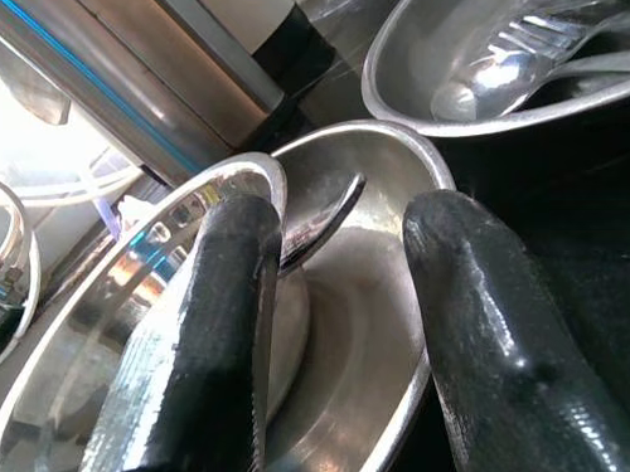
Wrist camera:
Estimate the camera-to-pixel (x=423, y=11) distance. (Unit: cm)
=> 22.8 cm
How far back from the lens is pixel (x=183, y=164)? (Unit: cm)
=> 33.4 cm
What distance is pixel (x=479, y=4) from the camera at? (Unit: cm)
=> 21.7 cm
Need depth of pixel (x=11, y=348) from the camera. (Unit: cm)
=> 49.4 cm
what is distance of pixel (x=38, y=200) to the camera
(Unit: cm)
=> 47.0 cm
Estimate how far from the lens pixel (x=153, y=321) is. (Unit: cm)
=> 6.4 cm
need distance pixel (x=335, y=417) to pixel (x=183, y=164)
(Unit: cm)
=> 23.4 cm
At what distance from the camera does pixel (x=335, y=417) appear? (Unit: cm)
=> 14.5 cm
